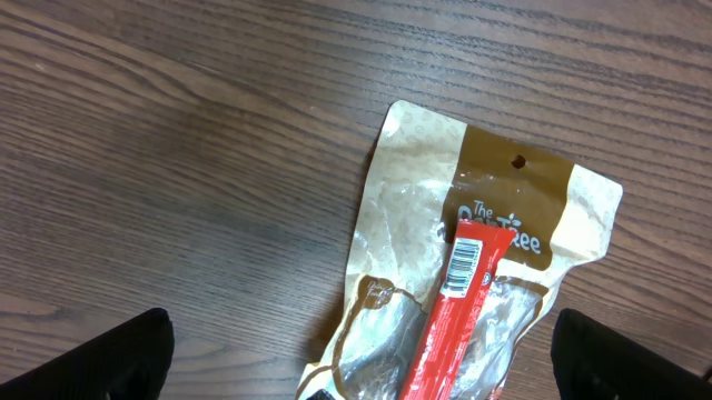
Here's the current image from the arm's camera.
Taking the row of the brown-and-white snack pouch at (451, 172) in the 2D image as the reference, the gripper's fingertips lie below it.
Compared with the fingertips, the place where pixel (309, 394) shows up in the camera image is lower.
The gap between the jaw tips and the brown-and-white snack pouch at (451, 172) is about 126 mm.
